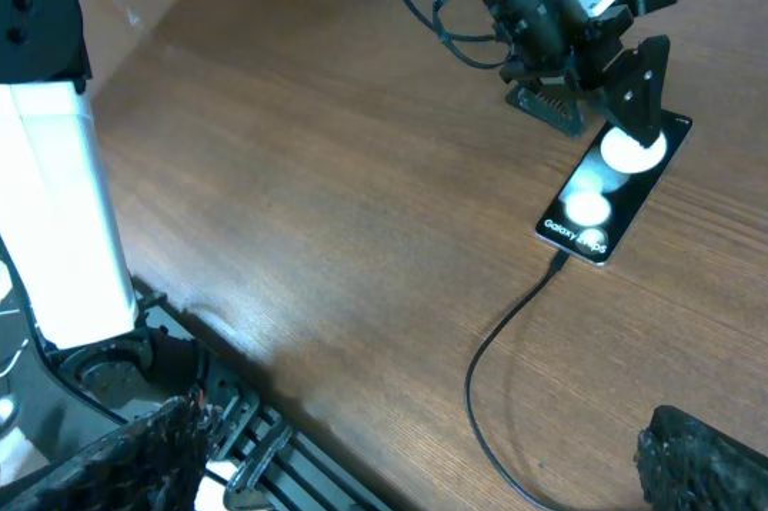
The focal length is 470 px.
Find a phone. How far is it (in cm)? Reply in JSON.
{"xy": [605, 191], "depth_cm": 42.1}
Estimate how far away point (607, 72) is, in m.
0.33
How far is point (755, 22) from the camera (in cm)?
44.6
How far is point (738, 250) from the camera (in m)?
0.37
